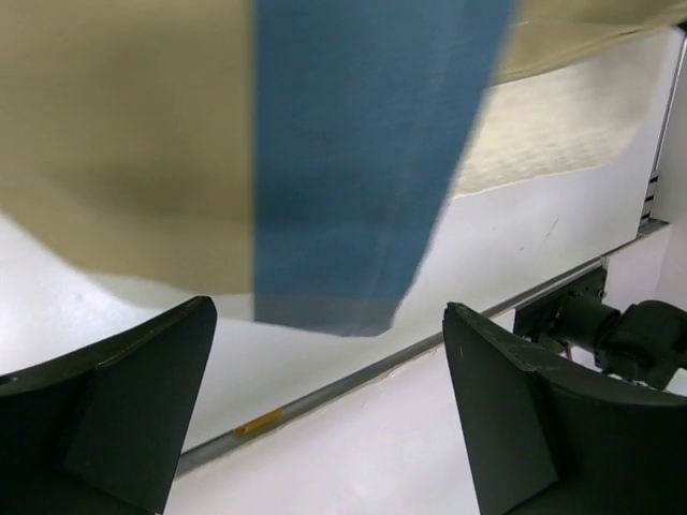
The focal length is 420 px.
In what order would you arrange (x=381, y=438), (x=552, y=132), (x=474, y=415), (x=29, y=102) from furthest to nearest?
(x=381, y=438), (x=552, y=132), (x=29, y=102), (x=474, y=415)

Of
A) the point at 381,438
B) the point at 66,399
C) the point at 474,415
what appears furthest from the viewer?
the point at 381,438

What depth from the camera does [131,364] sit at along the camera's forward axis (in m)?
0.093

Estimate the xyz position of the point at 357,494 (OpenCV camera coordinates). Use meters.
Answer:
(0.015, 0.245, 0.441)

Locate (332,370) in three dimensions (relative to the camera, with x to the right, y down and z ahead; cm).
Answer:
(-1.0, 9.5, 36.9)

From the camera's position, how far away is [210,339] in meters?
0.149

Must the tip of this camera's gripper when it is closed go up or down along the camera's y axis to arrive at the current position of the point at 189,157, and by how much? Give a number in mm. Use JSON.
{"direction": "up", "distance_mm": 77}

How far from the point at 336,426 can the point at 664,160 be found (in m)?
0.636

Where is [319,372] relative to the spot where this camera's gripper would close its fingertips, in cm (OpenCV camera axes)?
(-1.5, 7.9, 21.1)

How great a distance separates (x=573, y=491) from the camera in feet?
0.226

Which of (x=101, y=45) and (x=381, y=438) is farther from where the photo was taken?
(x=381, y=438)

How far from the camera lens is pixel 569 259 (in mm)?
536

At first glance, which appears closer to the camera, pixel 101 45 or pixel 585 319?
pixel 101 45

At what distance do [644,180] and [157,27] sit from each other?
636 millimetres

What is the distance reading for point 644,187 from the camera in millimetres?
589

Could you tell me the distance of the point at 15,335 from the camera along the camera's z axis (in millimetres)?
228

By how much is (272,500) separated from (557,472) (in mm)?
365

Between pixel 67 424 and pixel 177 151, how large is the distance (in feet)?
0.641

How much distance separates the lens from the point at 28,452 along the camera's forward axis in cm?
6.4

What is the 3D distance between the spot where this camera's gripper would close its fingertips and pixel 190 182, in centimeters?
14.5

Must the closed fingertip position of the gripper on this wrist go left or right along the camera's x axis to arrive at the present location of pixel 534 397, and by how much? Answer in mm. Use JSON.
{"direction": "right", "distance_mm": 42}

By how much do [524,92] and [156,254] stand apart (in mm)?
243

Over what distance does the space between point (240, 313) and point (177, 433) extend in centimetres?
18.2

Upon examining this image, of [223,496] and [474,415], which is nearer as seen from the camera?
[474,415]

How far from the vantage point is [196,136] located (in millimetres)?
237

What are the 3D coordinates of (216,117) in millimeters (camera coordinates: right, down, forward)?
(-71, -80, 233)

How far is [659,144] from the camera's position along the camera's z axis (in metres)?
0.605
